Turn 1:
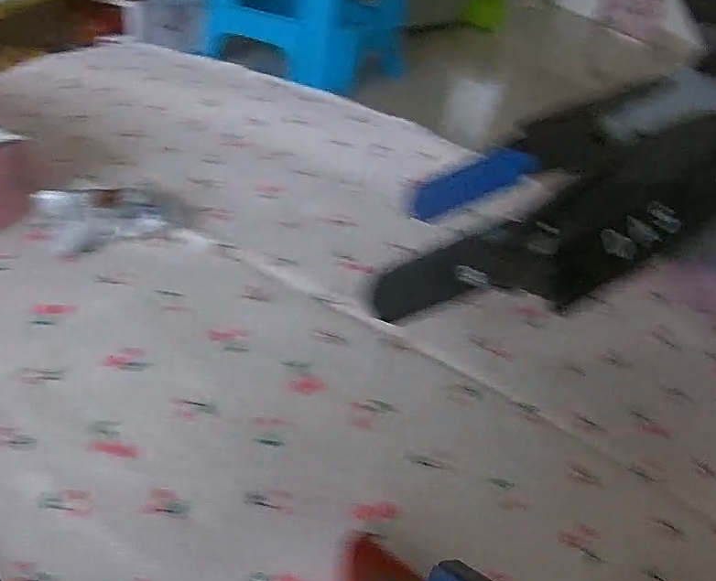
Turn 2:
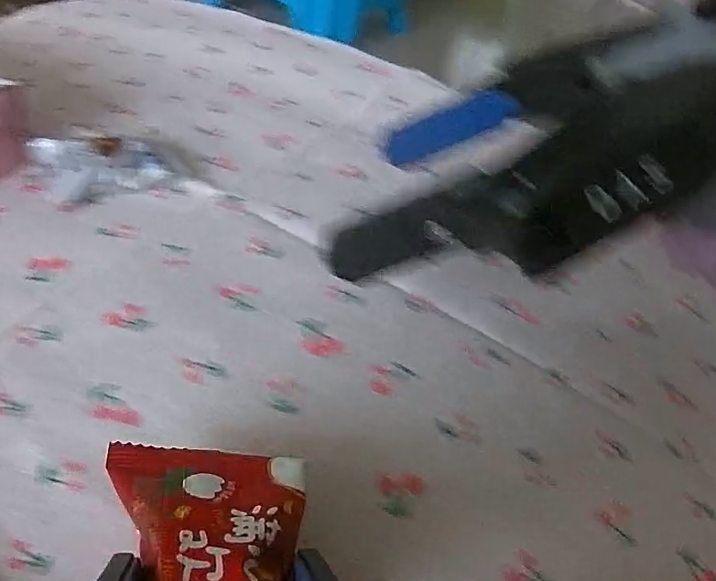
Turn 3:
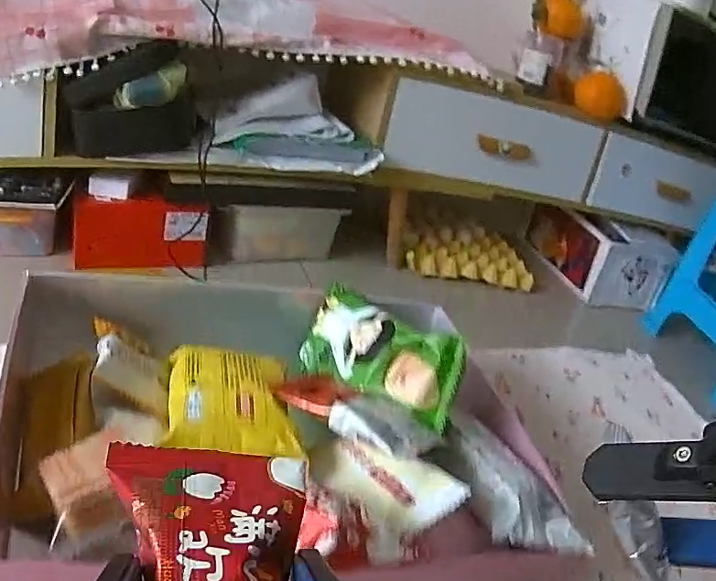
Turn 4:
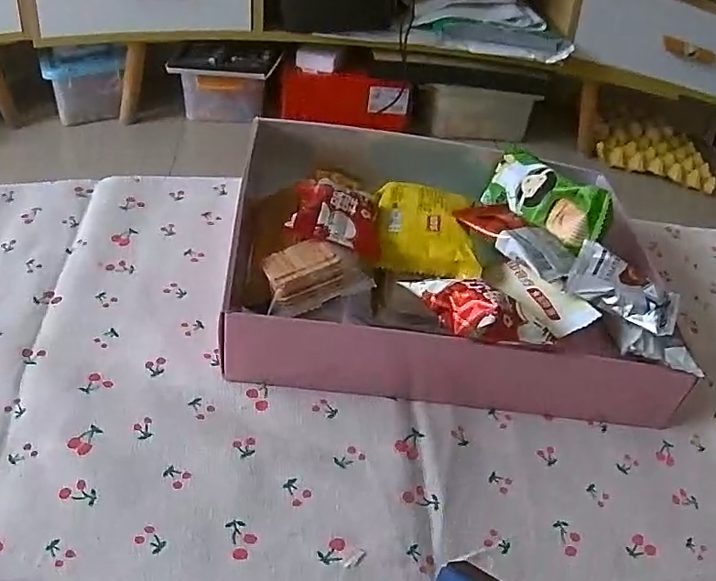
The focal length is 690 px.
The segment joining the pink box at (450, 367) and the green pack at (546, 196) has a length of 0.141 m.
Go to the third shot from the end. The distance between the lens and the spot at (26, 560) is 0.150 m.
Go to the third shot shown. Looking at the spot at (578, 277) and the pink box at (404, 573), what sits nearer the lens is the pink box at (404, 573).
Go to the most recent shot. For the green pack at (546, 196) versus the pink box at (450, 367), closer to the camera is the pink box.
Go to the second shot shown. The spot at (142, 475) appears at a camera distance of 0.131 m.
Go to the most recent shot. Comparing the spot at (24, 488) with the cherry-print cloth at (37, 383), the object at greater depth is the cherry-print cloth at (37, 383).
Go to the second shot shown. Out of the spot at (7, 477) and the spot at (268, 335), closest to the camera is the spot at (7, 477).
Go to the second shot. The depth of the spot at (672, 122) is 0.151 m.
